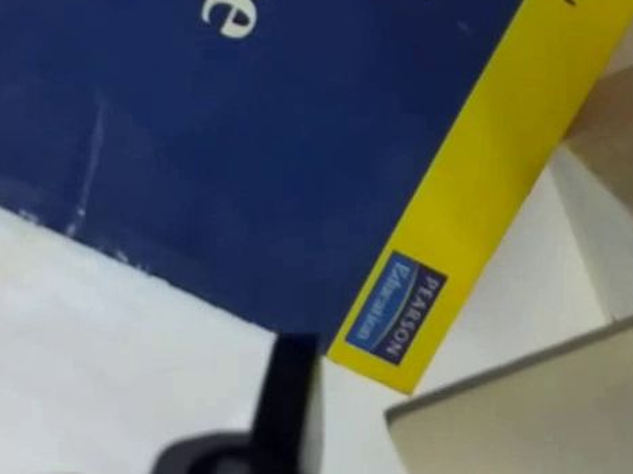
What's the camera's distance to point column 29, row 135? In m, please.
0.226m
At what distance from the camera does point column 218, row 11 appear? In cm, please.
22.0cm
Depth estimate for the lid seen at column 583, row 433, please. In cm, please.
16.0cm
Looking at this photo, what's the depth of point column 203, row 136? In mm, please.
227mm
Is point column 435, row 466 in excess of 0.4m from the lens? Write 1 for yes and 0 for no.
0
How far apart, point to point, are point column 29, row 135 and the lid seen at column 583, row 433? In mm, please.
136mm
